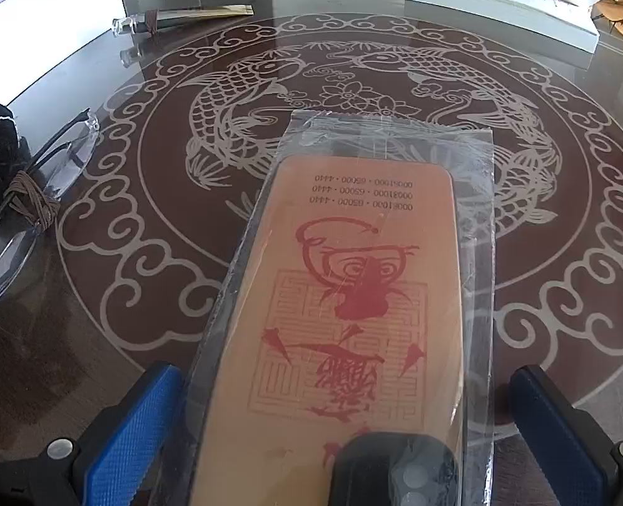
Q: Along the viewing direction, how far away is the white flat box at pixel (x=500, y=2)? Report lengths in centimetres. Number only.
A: 28.1
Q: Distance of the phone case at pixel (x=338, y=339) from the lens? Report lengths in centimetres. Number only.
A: 10.3
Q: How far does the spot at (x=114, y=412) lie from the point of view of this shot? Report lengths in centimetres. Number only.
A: 8.0
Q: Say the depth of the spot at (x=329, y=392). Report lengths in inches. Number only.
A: 3.7
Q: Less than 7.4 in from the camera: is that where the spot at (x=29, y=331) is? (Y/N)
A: Y
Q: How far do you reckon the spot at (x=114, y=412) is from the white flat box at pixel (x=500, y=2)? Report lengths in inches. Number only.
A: 16.3
